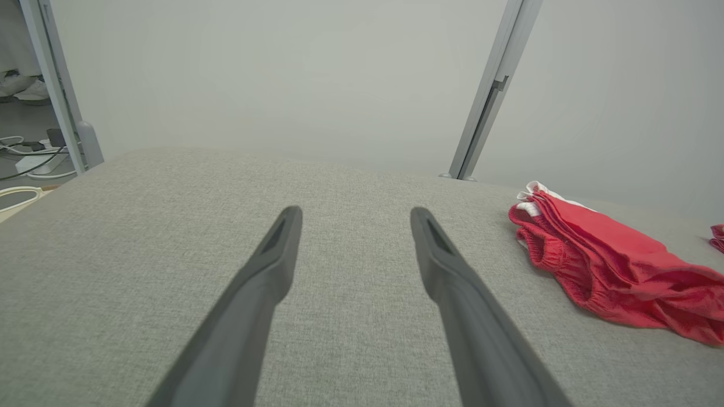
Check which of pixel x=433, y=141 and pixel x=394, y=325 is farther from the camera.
Pixel x=433, y=141
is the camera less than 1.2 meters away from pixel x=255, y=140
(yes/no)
Yes
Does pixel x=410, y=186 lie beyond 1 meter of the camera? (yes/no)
No
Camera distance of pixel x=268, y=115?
0.718 meters
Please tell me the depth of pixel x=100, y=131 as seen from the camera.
0.762 meters
